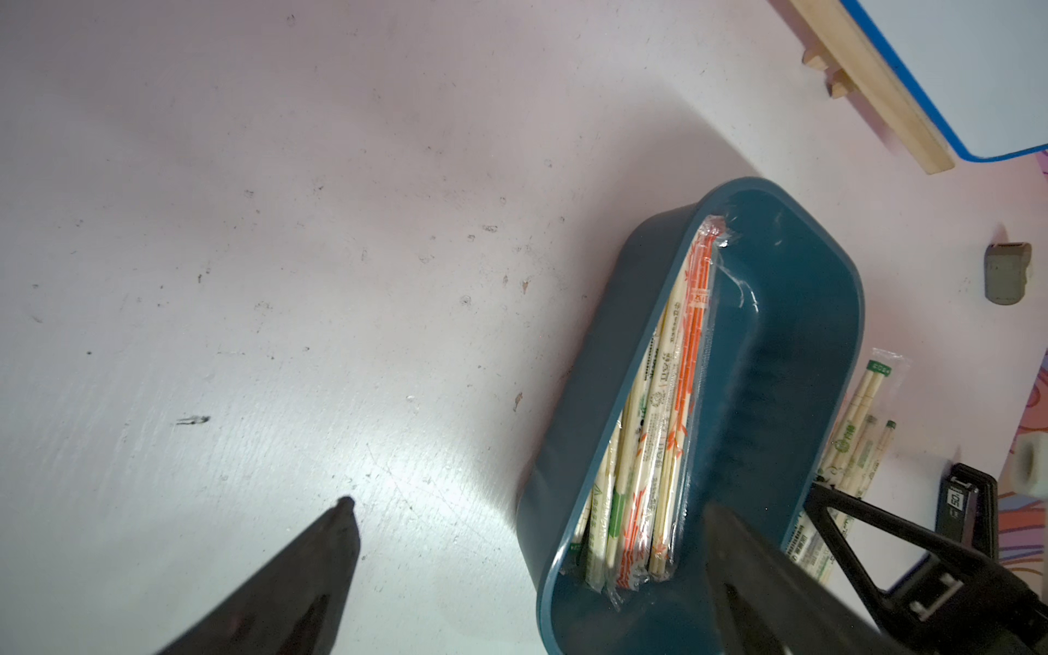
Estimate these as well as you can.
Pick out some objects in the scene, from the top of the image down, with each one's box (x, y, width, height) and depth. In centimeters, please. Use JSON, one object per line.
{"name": "gray plastic object", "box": [517, 178, 347, 477], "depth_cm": 26.3}
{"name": "wrapped disposable chopsticks", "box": [787, 348, 123, 234], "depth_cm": 36.1}

